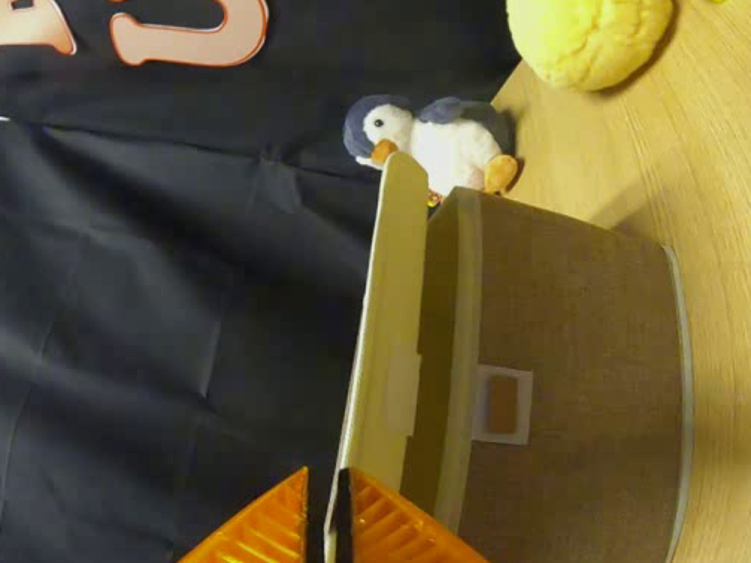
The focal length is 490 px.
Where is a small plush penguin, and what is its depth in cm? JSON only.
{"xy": [453, 135], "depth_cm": 53.4}
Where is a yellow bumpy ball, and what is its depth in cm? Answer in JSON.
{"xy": [591, 8], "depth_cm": 27.8}
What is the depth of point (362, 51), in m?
0.738
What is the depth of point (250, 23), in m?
0.705
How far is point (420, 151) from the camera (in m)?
0.556
